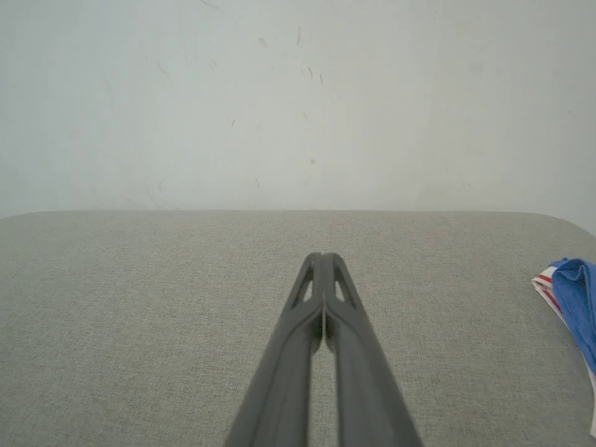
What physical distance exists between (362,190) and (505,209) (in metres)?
0.30

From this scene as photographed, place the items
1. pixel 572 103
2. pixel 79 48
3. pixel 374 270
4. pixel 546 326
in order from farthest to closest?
pixel 79 48
pixel 572 103
pixel 374 270
pixel 546 326

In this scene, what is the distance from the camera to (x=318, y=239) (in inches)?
15.91

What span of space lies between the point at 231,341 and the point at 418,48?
0.53 metres

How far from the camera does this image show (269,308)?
290mm

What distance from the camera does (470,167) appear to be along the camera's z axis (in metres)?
0.57

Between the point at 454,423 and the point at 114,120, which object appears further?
the point at 114,120

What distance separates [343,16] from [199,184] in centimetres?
43.9

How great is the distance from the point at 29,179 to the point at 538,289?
1075 millimetres

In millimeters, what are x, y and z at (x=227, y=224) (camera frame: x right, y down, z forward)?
(-106, 1, 480)

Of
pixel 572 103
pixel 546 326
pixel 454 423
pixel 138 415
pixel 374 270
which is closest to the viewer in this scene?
pixel 454 423

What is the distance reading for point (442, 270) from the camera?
0.32 metres

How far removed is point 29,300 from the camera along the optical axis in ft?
1.12

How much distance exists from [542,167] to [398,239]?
1.290ft

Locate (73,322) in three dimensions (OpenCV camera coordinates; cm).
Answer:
(-21.6, 9.6, 30.5)

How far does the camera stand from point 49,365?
26.4 centimetres

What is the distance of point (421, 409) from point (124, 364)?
23.6 cm

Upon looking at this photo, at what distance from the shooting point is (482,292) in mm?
286

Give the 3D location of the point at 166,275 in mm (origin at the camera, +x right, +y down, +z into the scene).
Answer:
(-148, 59, 357)

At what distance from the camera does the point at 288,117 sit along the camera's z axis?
1.997 feet

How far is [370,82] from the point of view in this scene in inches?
21.65

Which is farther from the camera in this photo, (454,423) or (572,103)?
(572,103)

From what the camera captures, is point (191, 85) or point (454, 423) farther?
point (191, 85)
